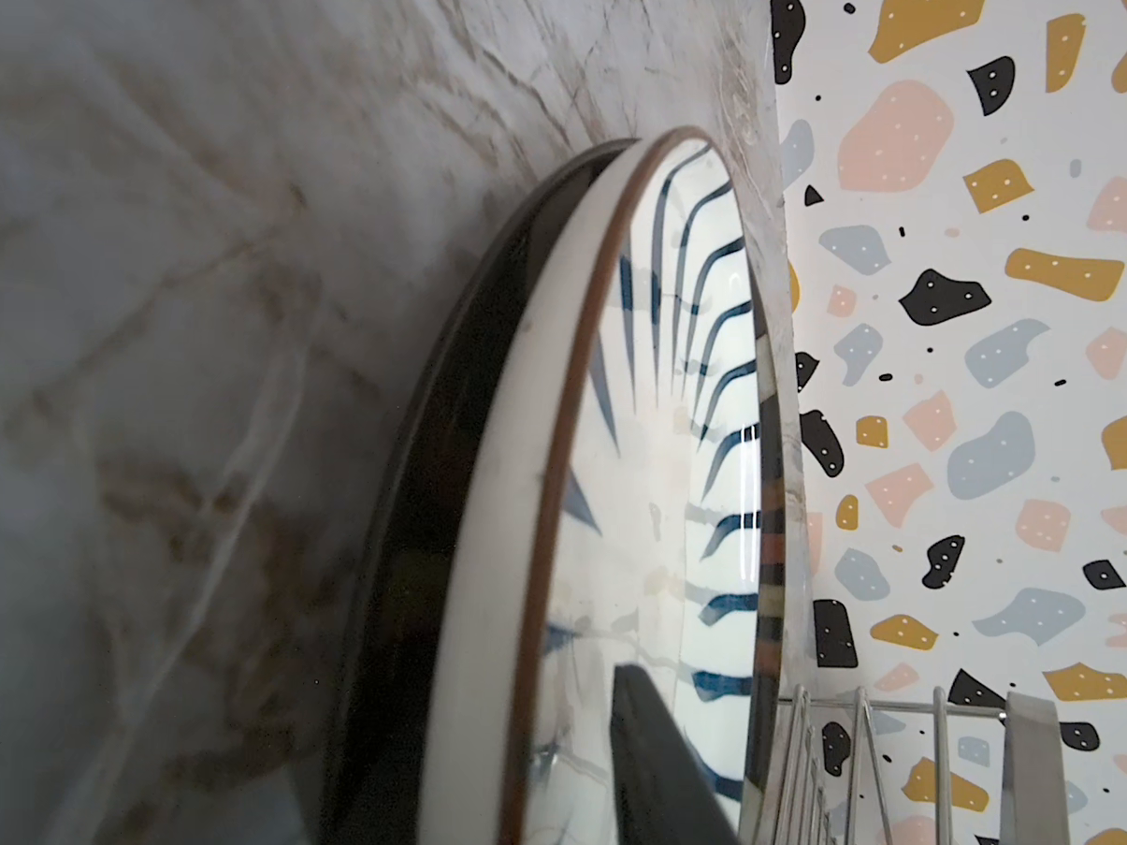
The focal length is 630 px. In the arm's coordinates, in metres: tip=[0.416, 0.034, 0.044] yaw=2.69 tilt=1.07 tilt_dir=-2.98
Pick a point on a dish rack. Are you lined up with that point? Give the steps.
Dish rack: pixel (1039, 815)
Going straight down, the gripper lands at: (371, 663)
Gap right in the picture ~ 0.194 m
Gap up in the picture ~ -0.086 m
Picture right, in the arm's axes = (cos(yaw), sin(yaw)) = (cos(2.69), sin(2.69)) = (-0.900, 0.436)
Picture up, in the arm's axes = (-sin(yaw), cos(yaw)) = (-0.436, -0.900)
Move = gap right * picture right + gap up * picture up = 0.194 * (-0.900, 0.436) + (-0.086) * (-0.436, -0.900) = (-0.137, 0.162) m
Target = tip + move = (0.416, 0.034) + (-0.137, 0.162) = (0.279, 0.196) m
Length of the move = sqrt((-0.137)**2 + 0.162**2) = 0.212 m
Lined up (within 0.02 m)? 0.212 >= 0.02, so no
